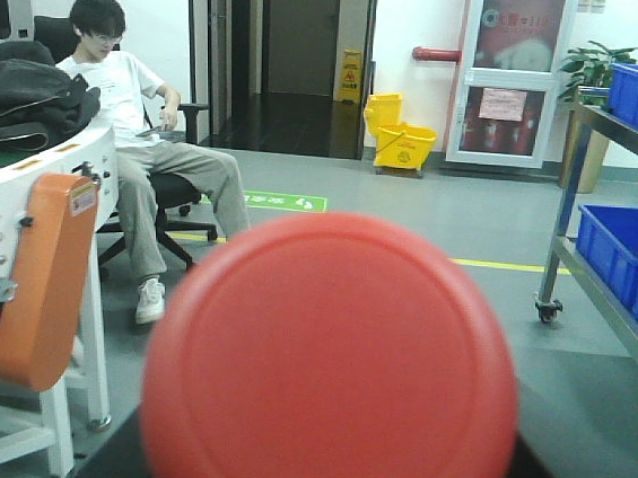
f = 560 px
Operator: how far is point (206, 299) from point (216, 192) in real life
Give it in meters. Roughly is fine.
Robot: 2.39
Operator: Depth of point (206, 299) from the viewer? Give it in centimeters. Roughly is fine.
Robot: 7
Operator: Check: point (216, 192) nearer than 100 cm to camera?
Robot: No
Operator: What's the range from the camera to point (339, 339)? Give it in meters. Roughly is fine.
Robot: 0.07
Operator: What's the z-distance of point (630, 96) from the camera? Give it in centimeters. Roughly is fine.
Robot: 172
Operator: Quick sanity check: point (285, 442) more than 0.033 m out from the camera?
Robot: Yes
